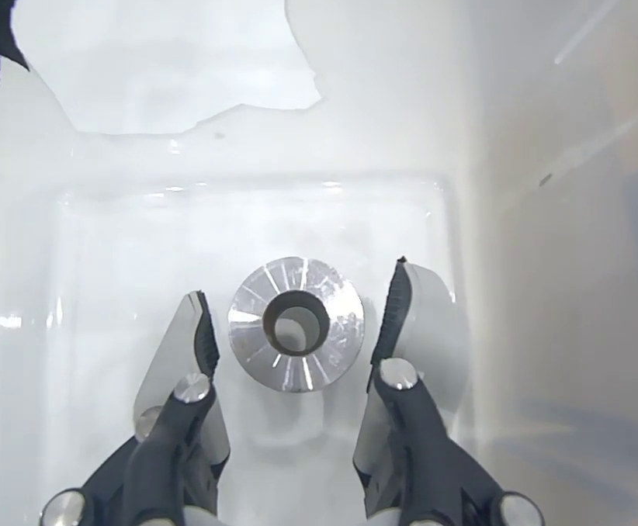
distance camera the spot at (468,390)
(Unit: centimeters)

14.5

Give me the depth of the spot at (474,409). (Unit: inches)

5.6

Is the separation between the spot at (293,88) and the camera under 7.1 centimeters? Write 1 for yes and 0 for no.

0

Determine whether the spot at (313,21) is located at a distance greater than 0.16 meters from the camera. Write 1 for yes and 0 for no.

0

